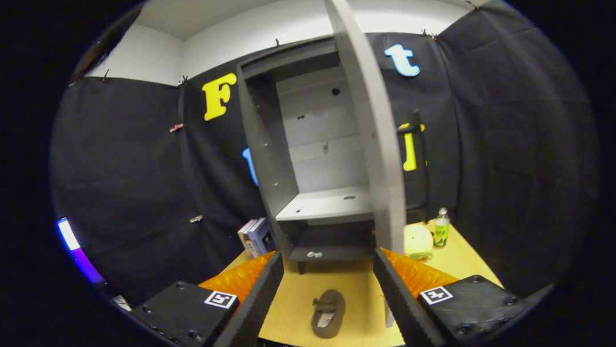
The distance from the camera to the grey shoe cabinet @ column 314, row 147 is 0.81 m.
Looking through the camera, the spot at column 212, row 80 is about 0.99 m away.
The yellow table @ column 358, row 281 lies at roughly 0.56 m from the camera.
The camera sees the brown shoe @ column 327, row 314 at a depth of 0.43 m.
From the lens, the spot at column 242, row 172 is about 1.05 m away.
The distance from the camera to the spot at column 217, row 240 is 1.08 m.
